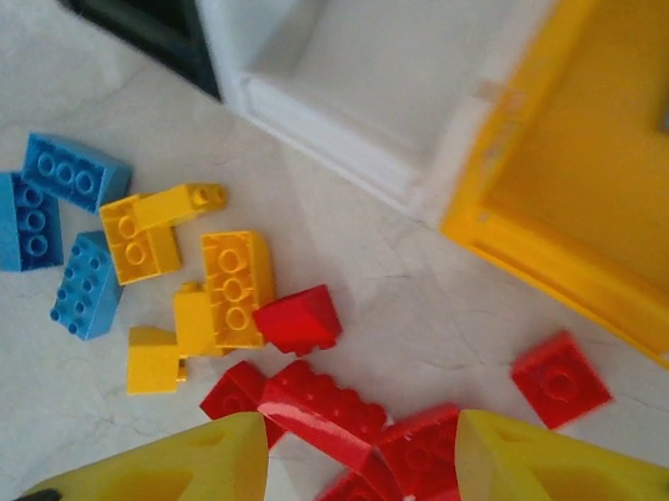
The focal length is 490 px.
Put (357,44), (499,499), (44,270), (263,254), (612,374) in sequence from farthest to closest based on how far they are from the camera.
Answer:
(44,270), (263,254), (357,44), (612,374), (499,499)

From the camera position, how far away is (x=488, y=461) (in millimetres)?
71

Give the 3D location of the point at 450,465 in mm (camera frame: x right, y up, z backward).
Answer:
(56, -104, -235)

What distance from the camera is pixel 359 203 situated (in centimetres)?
25.9

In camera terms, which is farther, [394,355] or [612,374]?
[394,355]

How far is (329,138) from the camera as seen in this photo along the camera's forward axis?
216 mm

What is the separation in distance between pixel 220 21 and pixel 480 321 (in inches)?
7.15

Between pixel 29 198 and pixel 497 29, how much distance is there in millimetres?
298

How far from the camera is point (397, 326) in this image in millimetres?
260

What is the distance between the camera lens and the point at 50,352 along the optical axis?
0.357 m

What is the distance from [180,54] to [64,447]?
29.8cm

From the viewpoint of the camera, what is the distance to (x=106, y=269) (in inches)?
11.92

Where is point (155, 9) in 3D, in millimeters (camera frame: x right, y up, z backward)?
(-89, 120, -246)

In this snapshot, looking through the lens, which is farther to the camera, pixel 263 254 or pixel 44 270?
pixel 44 270

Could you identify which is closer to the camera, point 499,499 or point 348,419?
point 499,499

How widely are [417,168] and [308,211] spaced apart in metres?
0.084

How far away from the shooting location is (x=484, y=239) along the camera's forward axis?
7.88 inches

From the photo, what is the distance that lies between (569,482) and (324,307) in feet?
0.639

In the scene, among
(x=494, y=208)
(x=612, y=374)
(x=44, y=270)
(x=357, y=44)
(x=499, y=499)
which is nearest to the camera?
(x=499, y=499)

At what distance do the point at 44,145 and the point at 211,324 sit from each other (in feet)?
0.512

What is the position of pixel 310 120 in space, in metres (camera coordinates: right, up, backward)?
(-0.010, 0.057, -0.217)

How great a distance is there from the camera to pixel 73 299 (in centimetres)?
31.5

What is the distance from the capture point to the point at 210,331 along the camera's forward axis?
28.5 cm
